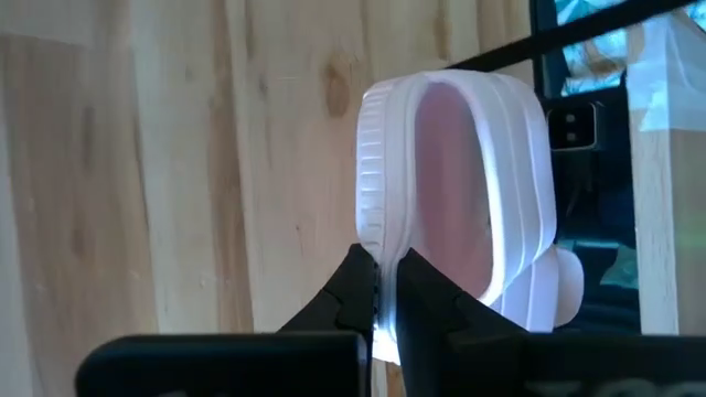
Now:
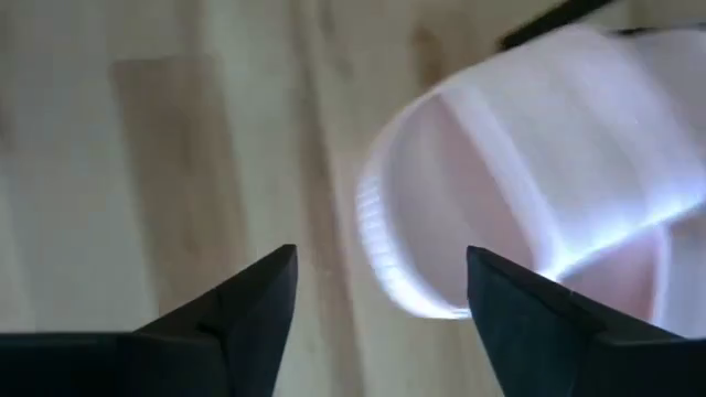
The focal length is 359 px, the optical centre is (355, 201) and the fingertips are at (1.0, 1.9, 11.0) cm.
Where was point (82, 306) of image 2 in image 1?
out of view
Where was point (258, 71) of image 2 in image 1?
[174, 74]
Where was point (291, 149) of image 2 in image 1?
[201, 157]
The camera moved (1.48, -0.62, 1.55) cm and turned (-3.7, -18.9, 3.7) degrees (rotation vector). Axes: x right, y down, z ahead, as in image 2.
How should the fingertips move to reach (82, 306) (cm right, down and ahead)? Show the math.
In image 1: out of view, so can't triangulate
Depth by eye ~ 14.6 cm
Right of the camera ~ -11.3 cm
Down from the camera ~ 4.3 cm
Offset = (right, down, depth) - fingertips = (-11.3, 4.3, 14.6) - (1.0, 1.9, 11.0) = (-12.3, 2.4, 3.6) cm
Would the fingertips close on that exact spot? no
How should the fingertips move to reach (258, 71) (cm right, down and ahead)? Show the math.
In image 1: (174, 74)
Lens distortion: small
With the camera's turn undone = (174, 74) rotated by (3.7, 18.9, -3.7) degrees = (295, 69)
Disparity in x = 295 - 258 = 37 px
Pixels from centre = 295 - 355 = -60 px
Depth = (focal length * move right - pixels from centre * move ahead) / disparity = (359 * 1.48 - (-60) * 1.55) / 37 = (531.32 - (-93)) / 37 = 624.32 / 37 = 16.9 cm
Right of the camera = (x - centre x) * depth / focal length = (258 - 355) * 16.9 / 359 = -4.6 cm
Down from the camera = (y - centre y) * depth / focal length = (71 - 201) * 16.9 / 359 = -6.1 cm
Offset = (right, down, depth) - fingertips = (-4.6, -6.1, 16.9) - (1.0, 1.9, 11.0) = (-5.6, -8.0, 5.9) cm
Would the fingertips close on that exact spot? no
